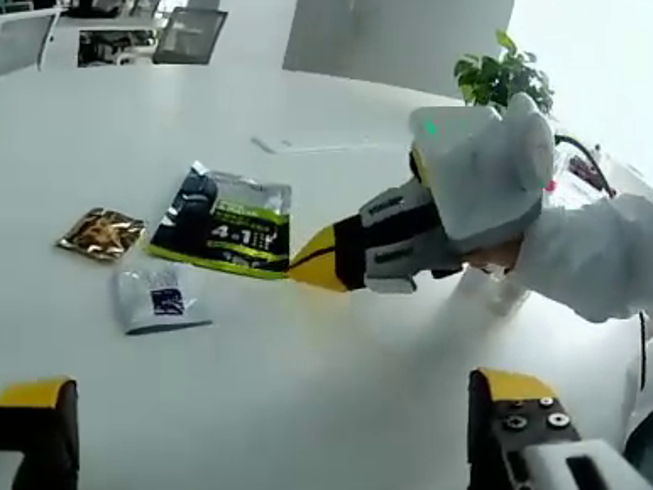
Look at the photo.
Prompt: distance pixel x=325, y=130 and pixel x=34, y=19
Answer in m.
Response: 1.406

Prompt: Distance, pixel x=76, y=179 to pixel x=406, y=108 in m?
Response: 0.967

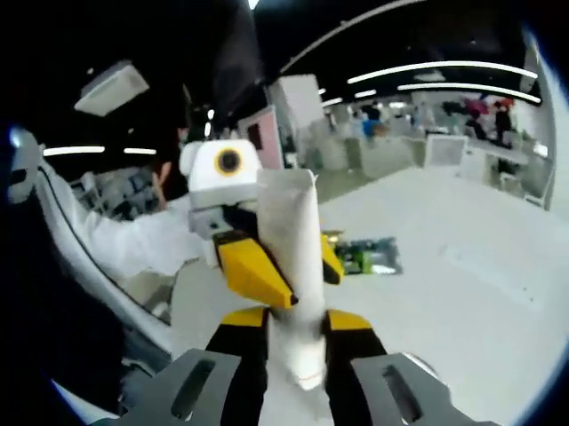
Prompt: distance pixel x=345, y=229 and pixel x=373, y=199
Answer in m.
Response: 0.212

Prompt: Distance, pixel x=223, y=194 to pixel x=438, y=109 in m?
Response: 4.756

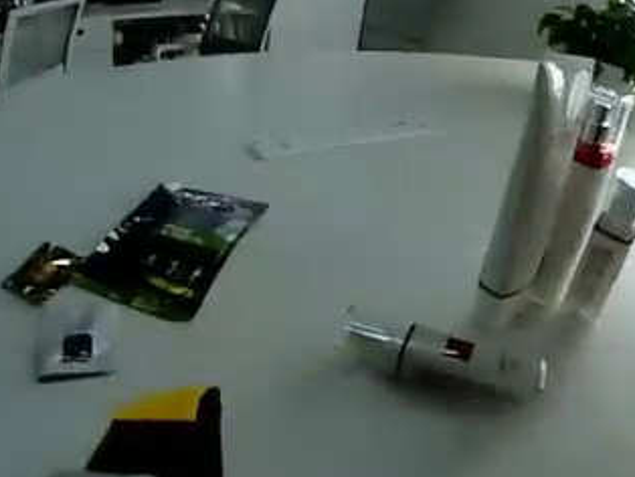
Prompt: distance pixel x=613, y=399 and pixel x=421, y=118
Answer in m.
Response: 0.533

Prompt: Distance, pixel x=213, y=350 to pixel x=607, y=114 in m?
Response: 0.292

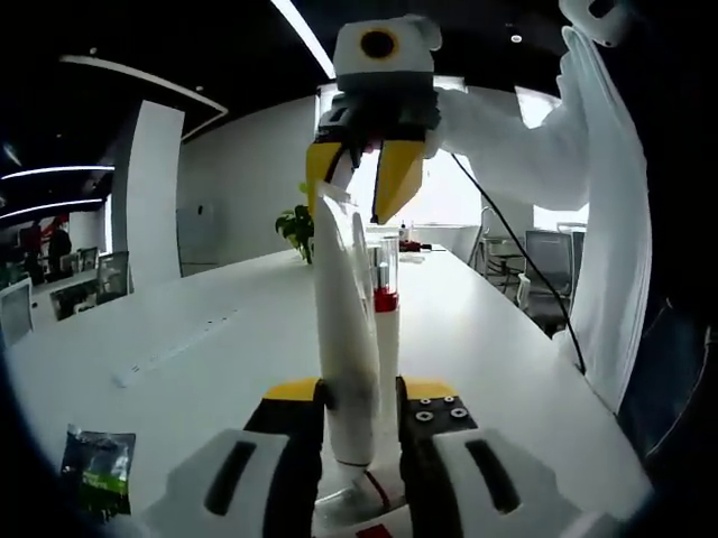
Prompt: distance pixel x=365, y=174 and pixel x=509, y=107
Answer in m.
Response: 2.000

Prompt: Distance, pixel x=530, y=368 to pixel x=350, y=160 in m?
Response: 0.304

